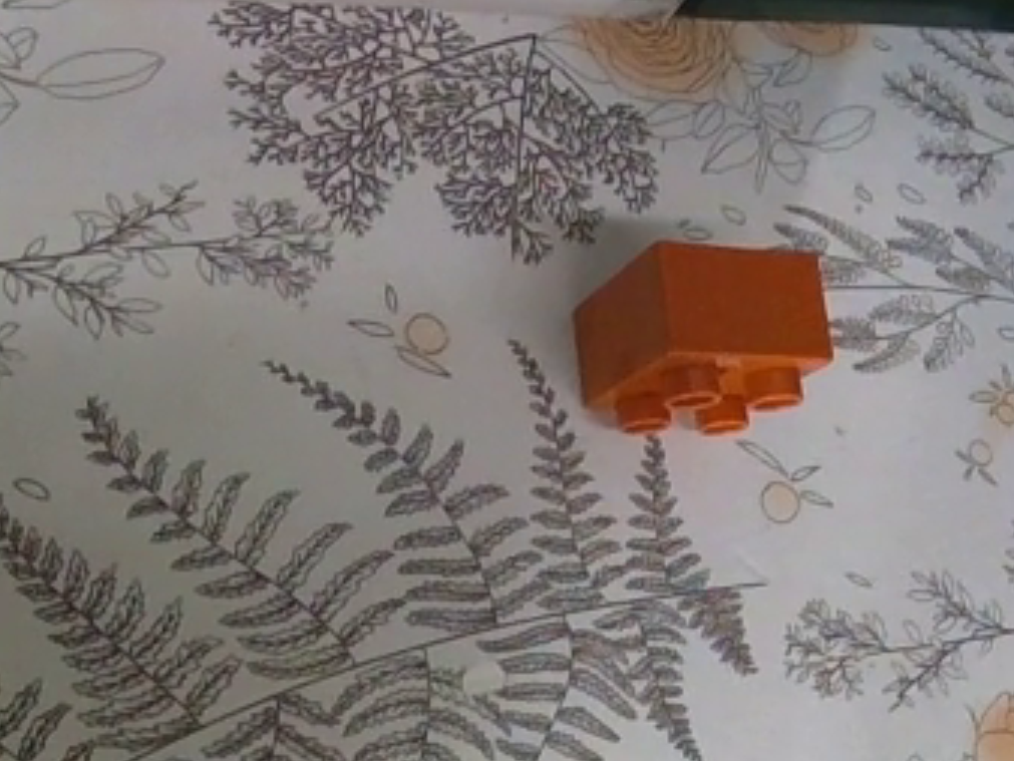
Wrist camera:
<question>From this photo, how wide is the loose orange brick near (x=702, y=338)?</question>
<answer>0.044 meters.</answer>
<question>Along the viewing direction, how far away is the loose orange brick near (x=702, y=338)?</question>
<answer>0.184 meters.</answer>
